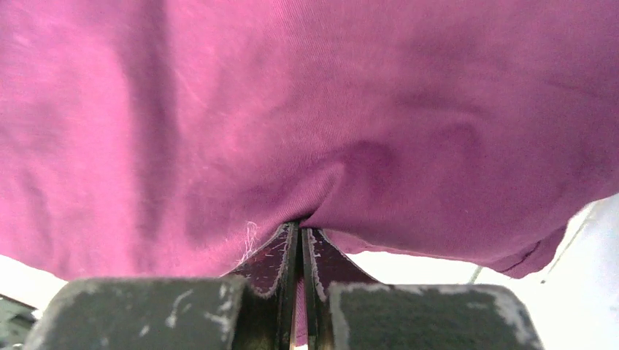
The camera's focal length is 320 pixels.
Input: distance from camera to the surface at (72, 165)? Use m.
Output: 0.18 m, roughly.
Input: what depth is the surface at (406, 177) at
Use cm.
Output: Roughly 14 cm from the viewpoint.
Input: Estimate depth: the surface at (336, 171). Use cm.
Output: I'd say 13 cm.
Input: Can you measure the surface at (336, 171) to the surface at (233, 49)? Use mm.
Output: That's roughly 69 mm.
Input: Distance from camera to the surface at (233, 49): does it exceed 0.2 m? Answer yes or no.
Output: No
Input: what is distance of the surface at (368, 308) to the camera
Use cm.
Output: Approximately 3 cm.
